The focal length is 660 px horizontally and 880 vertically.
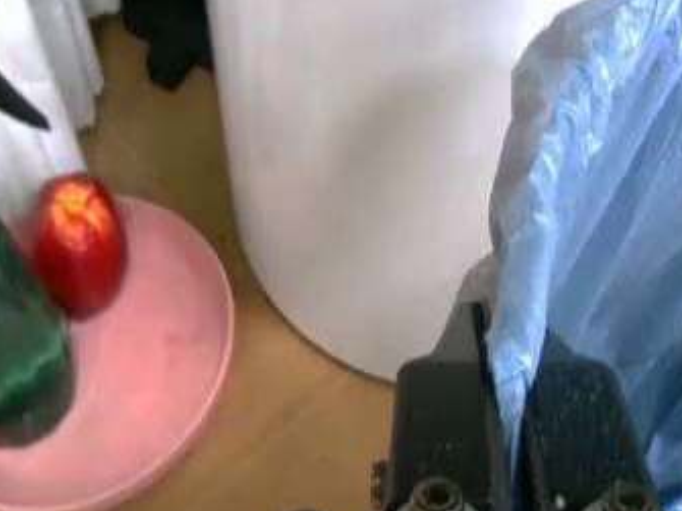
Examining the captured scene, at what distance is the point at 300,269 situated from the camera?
0.497 metres

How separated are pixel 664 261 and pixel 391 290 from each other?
0.915 ft

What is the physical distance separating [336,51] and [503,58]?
92mm

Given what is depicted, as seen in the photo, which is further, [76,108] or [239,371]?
[76,108]

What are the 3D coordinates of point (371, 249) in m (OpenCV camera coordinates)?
(0.022, -0.002, 0.444)

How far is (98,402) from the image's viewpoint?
1.632 ft

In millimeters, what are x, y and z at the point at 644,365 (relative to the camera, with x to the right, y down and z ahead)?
(103, 28, 210)

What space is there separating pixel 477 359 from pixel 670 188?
0.302 ft

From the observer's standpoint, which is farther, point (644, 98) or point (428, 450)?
point (644, 98)

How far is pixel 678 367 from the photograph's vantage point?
21.3 cm

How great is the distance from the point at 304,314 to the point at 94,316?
0.522ft

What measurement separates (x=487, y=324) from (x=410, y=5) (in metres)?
0.244

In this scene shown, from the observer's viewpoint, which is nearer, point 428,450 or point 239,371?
point 428,450

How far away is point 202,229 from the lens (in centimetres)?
59.7

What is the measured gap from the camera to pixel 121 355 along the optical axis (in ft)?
1.702

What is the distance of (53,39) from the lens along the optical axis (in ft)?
1.910

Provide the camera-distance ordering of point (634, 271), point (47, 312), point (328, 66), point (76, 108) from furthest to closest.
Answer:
1. point (76, 108)
2. point (47, 312)
3. point (328, 66)
4. point (634, 271)

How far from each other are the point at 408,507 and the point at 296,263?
41.4cm

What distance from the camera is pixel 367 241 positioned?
0.441 metres

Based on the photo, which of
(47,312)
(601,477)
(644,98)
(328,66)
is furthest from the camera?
(47,312)

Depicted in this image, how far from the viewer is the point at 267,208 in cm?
49.5

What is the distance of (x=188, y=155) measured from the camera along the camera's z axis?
64.3cm

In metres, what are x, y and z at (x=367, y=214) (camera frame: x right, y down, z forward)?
(0.019, -0.019, 0.430)
